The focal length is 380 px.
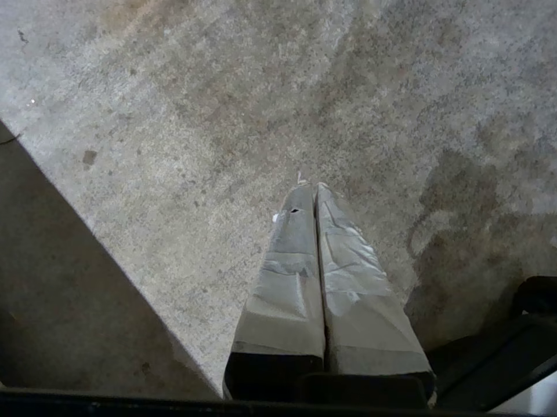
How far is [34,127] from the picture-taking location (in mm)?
537

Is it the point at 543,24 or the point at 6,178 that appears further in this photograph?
the point at 6,178

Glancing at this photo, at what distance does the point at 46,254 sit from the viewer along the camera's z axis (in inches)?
21.78

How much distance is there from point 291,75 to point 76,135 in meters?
0.318

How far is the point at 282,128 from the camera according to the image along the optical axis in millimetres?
521

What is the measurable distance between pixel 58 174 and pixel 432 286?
1.850 ft

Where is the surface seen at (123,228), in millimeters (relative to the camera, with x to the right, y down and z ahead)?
(-226, 30, 544)

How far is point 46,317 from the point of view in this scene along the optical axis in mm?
562

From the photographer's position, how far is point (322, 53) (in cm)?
51.0

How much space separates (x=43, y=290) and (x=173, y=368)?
0.229 meters

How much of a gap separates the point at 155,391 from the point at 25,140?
1.381ft

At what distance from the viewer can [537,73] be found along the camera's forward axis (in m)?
0.500

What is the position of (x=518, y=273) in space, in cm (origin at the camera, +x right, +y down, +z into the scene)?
(34.0, 9.2, 52.7)

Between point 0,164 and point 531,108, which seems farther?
point 0,164

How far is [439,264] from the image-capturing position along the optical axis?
1.742 feet

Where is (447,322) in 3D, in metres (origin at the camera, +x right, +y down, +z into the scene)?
(0.245, 0.166, 0.539)

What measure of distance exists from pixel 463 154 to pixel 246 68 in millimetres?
319

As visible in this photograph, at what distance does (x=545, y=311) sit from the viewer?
45.2 cm

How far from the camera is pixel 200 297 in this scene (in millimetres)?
549

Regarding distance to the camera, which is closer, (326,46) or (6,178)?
(326,46)

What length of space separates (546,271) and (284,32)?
495mm
